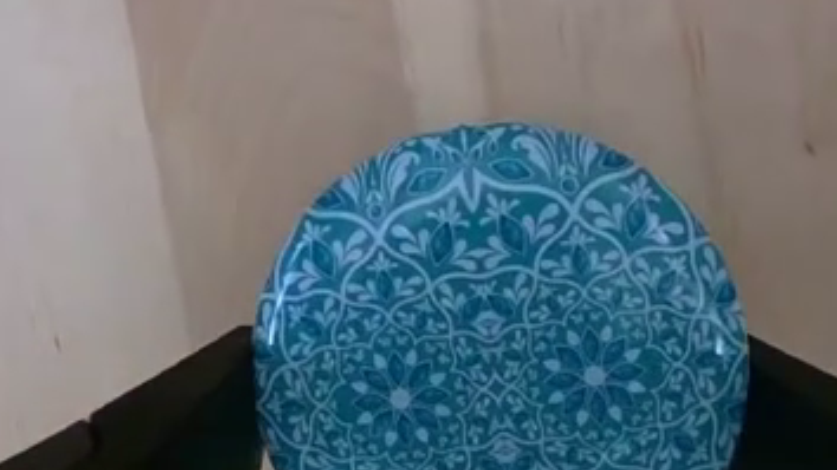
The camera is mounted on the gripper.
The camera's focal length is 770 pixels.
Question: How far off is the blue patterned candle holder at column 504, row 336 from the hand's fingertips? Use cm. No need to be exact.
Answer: It's 2 cm.

